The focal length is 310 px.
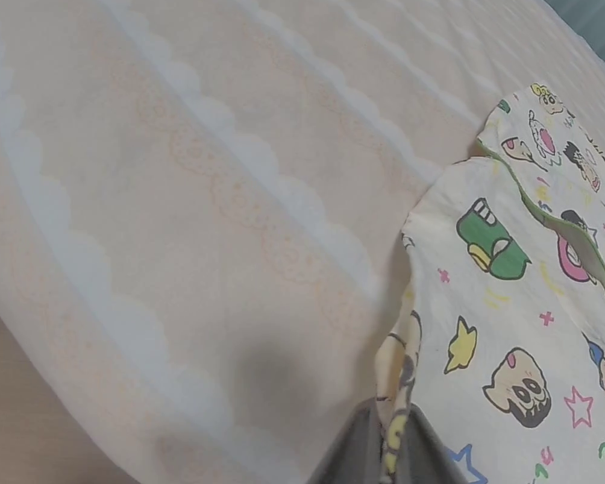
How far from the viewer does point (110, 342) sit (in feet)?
0.32

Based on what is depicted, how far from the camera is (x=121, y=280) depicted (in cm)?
10.4

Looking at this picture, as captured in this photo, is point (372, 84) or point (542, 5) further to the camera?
point (542, 5)

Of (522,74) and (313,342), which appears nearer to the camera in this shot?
(313,342)

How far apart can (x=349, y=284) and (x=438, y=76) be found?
19.1cm

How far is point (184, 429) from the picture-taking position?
92 millimetres

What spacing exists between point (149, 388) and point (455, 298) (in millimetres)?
117

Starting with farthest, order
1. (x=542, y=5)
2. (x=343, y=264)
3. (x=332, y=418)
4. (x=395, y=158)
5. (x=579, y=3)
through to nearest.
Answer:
1. (x=579, y=3)
2. (x=542, y=5)
3. (x=395, y=158)
4. (x=343, y=264)
5. (x=332, y=418)

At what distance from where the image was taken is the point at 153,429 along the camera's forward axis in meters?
0.09

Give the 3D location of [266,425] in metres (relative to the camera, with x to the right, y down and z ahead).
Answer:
(-0.014, 0.060, 0.096)

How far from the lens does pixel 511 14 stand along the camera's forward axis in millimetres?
409

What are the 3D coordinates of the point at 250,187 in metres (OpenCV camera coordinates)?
(-0.021, -0.022, 0.129)

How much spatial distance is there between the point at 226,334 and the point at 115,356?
3.8 cm

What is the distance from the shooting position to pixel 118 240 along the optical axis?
0.11 metres

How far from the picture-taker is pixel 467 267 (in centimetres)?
12.4

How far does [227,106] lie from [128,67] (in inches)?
2.24

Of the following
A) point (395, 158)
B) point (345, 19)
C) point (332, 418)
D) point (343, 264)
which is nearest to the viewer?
point (332, 418)

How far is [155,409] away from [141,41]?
0.563 ft

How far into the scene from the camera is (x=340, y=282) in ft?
0.40

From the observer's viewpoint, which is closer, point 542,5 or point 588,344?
point 588,344

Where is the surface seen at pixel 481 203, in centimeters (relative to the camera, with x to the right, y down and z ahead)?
(8.7, -2.0, 13.7)

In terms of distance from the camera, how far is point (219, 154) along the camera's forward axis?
0.433 feet

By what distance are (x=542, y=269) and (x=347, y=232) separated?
10.8 cm
